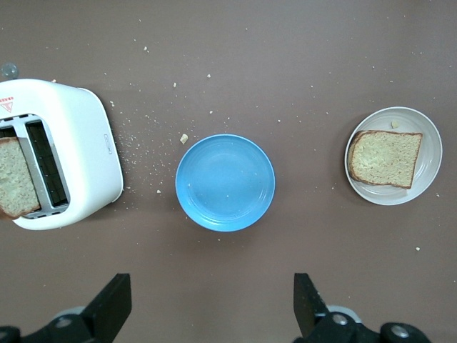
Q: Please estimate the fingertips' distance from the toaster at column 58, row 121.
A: 35.6 cm.
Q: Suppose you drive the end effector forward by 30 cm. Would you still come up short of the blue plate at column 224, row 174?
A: Yes.
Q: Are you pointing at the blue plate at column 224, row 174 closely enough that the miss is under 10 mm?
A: No.
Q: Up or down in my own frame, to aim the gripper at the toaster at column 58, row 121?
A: Up.
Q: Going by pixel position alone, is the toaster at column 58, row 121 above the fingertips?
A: Yes.
